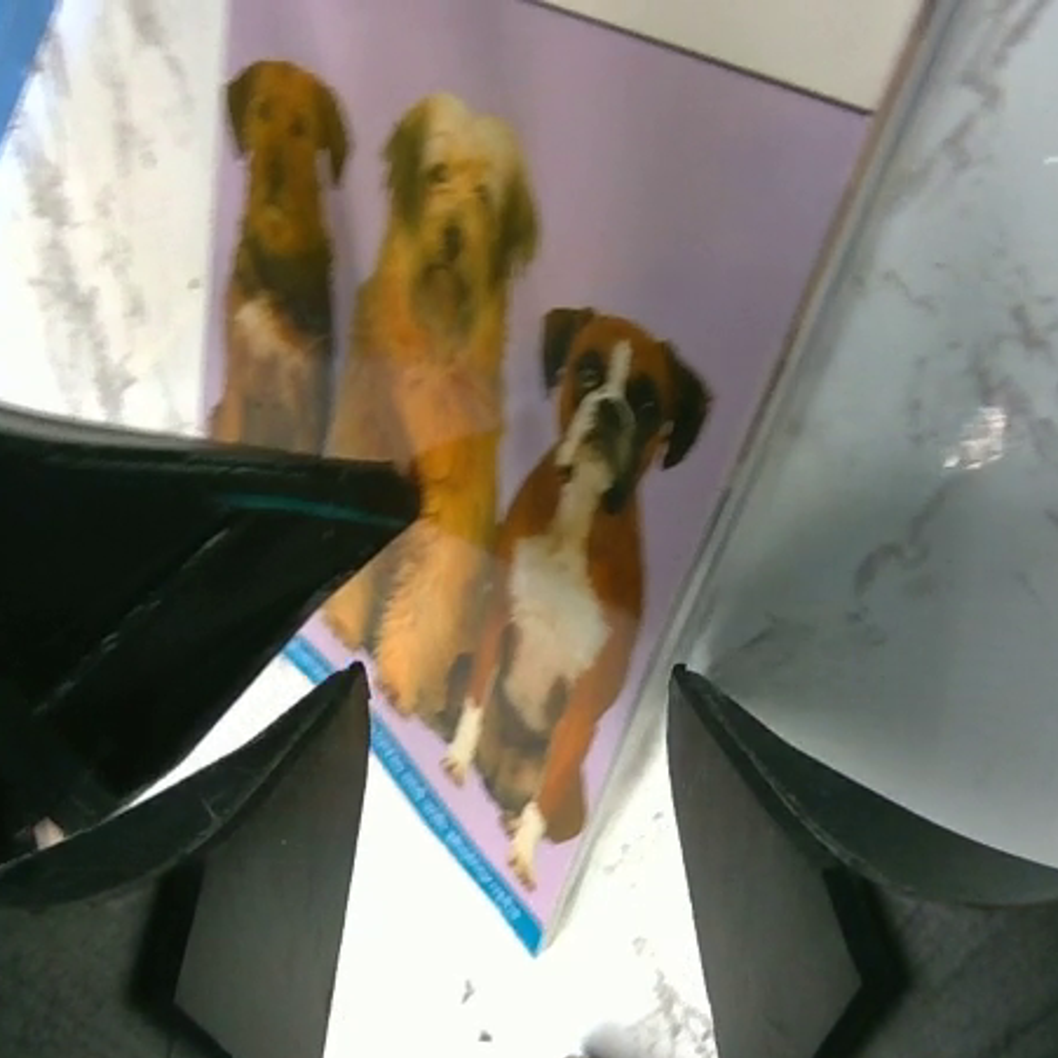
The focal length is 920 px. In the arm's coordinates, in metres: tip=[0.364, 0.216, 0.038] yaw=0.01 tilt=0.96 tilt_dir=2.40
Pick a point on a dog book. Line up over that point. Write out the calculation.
Dog book: at (524, 233)
Where the gripper would land: (614, 654)
Gap right in the image ≈ -0.020 m
Gap up in the image ≈ 0.072 m
Image right, in the arm's axes = (cos(yaw), sin(yaw)) = (cos(0.01), sin(0.01)) = (1.000, 0.010)
Image up, in the arm's axes = (-sin(yaw), cos(yaw)) = (-0.010, 1.000)
Move = gap right × image right + gap up × image up = -0.020 × (1.000, 0.010) + 0.072 × (-0.010, 1.000) = (-0.021, 0.072) m
Target = tip + move = (0.364, 0.216) + (-0.021, 0.072) = (0.343, 0.288) m
Length of the move = √((-0.021)² + 0.072²) = 0.075 m
Lined up before the move (within 0.02 m)? 0.075 ≥ 0.02, so no
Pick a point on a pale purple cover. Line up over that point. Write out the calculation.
Pale purple cover: at (690, 177)
Where the gripper would land: (614, 654)
Gap right in the image ≈ 0.014 m
Gap up in the image ≈ 0.079 m
Image right, in the arm's axes = (cos(yaw), sin(yaw)) = (cos(0.01), sin(0.01)) = (1.000, 0.010)
Image up, in the arm's axes = (-sin(yaw), cos(yaw)) = (-0.010, 1.000)
Move = gap right × image right + gap up × image up = 0.014 × (1.000, 0.010) + 0.079 × (-0.010, 1.000) = (0.013, 0.079) m
Target = tip + move = (0.364, 0.216) + (0.013, 0.079) = (0.377, 0.295) m
Length of the move = √(0.013² + 0.079²) = 0.080 m
Lined up before the move (within 0.02 m)? 0.080 ≥ 0.02, so no
